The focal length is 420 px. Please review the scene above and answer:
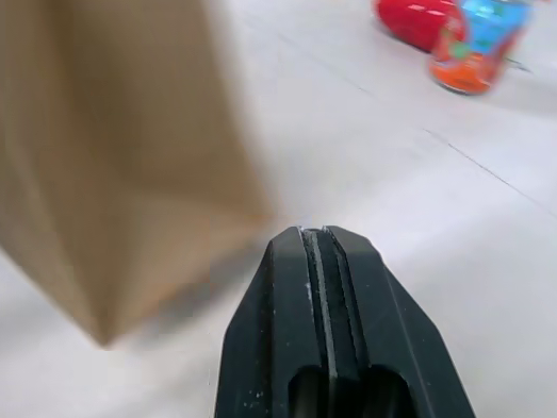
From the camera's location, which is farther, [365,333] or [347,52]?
[347,52]

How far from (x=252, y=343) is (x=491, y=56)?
15.64 inches

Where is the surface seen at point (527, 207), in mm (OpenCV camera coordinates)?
(172, -1, 290)

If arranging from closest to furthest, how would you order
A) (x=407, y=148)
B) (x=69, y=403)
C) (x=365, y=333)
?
(x=365, y=333) < (x=69, y=403) < (x=407, y=148)

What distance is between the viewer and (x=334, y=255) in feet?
0.25

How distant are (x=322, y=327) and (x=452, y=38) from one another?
39.1cm

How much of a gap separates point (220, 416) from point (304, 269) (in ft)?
0.09

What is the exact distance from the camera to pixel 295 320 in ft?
0.21

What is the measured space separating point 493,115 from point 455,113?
0.03m

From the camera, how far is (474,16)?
14.05 inches

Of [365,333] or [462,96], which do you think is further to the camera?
[462,96]

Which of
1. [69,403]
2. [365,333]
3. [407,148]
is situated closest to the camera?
[365,333]

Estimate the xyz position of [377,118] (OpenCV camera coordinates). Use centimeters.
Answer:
(8.2, -7.5, 34.7)

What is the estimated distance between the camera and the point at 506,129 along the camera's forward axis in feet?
1.13

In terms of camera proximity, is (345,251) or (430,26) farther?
(430,26)

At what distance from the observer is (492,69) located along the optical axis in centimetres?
37.8

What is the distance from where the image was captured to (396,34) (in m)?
0.43

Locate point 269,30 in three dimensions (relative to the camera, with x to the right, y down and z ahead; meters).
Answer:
(-0.009, -0.186, 0.430)

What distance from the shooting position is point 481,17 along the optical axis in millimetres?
354

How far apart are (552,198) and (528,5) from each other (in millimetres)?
168

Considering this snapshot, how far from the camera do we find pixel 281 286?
0.226 ft

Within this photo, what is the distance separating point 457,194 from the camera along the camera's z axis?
0.29 meters

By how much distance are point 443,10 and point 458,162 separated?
0.611 ft
